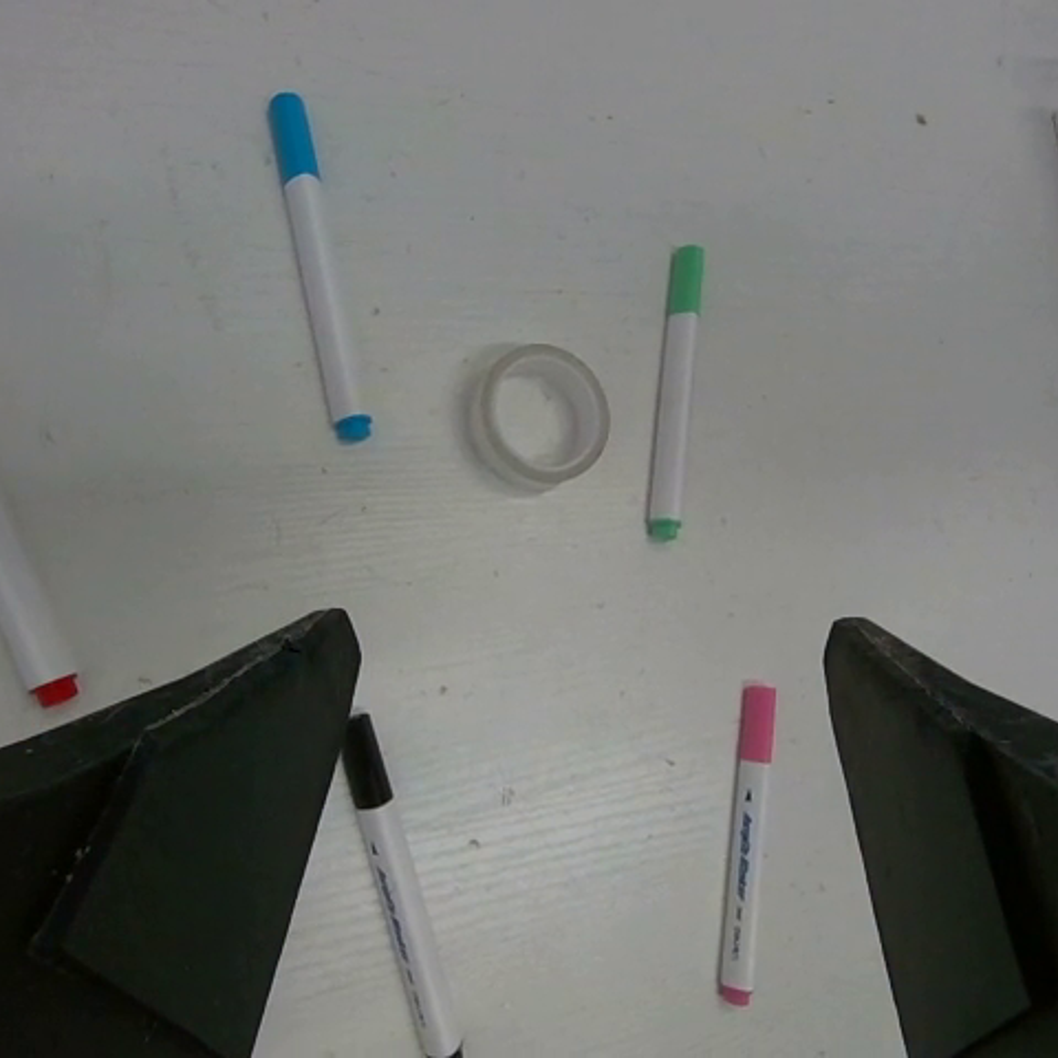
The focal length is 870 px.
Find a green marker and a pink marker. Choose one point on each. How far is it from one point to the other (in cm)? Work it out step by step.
Green marker: at (686, 276), depth ≈ 35.5 cm
Pink marker: at (759, 699), depth ≈ 35.1 cm
Difference across the image ≈ 17.5 cm
Depth difference = 35.5 − 35.1 = 0.4 cm
Straight-line distance = √(difference across the image² + depth difference²) = √(17.5² + 0.4²) = 17.5 cm
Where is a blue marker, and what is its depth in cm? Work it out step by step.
Position in the image: (298, 170)
Opposite edges: (282, 93), (355, 442)
Apparent size = √((355 − 282)² + (442 − 93)²) = 357 px
True size ≈ 12.4 cm
Depth = focal length × true size ÷ apparent size = 870 × 12.4 ÷ 357 = 30.2 cm
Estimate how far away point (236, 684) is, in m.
0.107
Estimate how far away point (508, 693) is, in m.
0.316
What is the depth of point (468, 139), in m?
0.332
